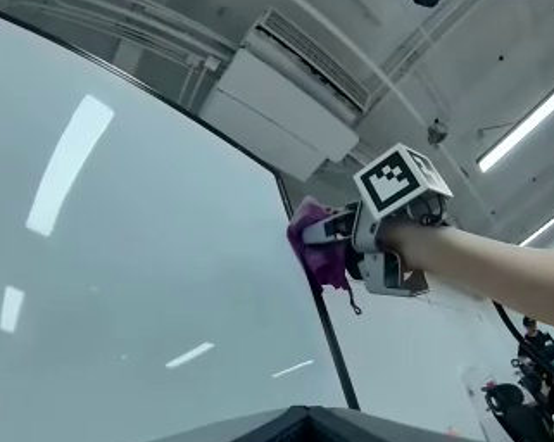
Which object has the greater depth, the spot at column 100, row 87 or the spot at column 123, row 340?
The spot at column 100, row 87
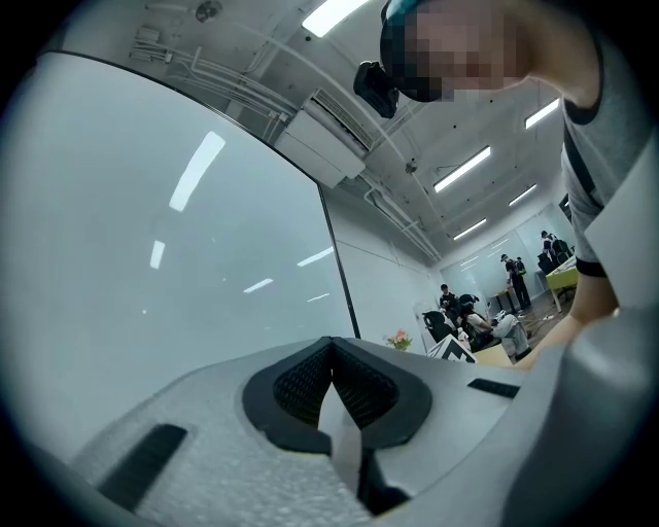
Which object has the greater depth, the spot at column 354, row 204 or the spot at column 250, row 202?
The spot at column 354, row 204
